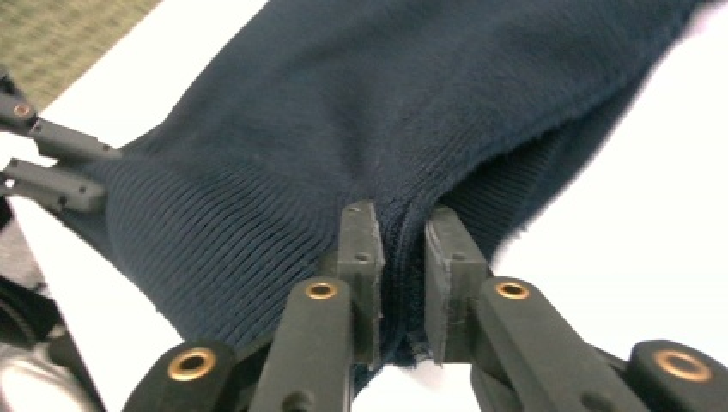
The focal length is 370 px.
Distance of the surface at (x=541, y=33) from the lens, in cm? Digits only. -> 13.0
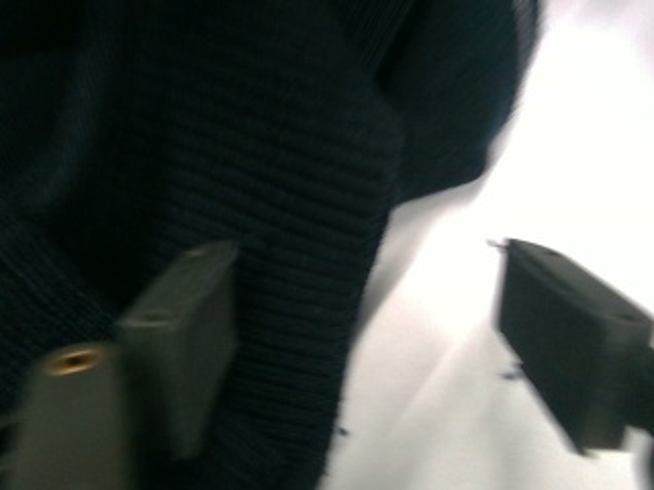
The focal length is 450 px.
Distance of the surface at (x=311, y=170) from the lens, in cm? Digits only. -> 9.0
